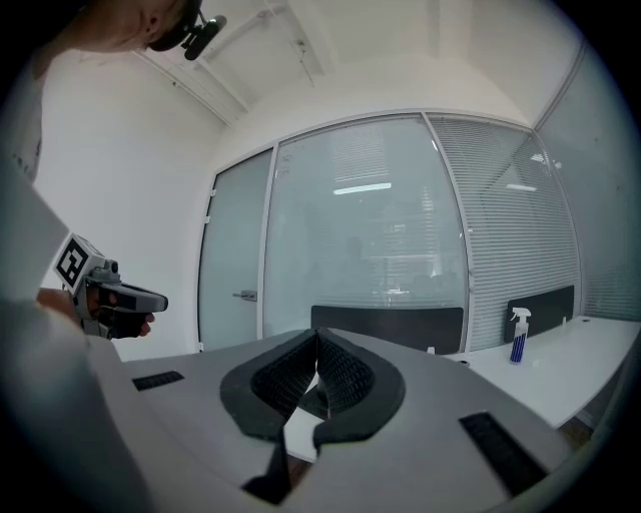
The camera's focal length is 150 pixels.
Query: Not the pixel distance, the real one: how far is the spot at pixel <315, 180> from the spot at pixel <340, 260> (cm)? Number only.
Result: 58.4
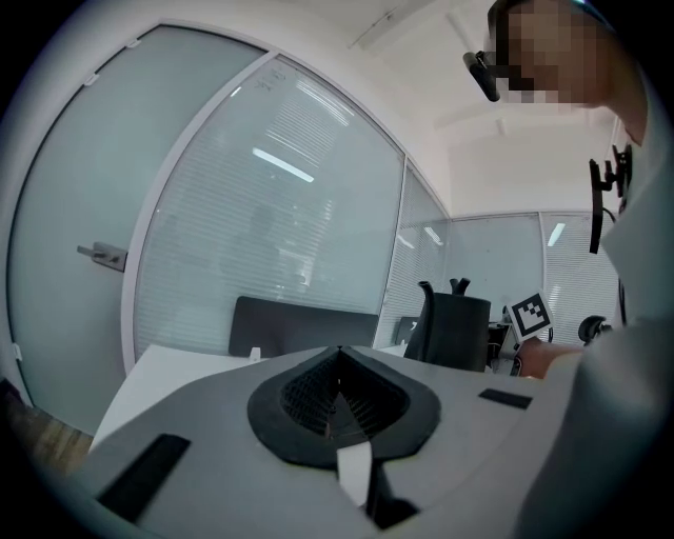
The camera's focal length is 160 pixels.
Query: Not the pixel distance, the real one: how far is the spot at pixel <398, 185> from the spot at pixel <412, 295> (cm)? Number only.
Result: 92.1
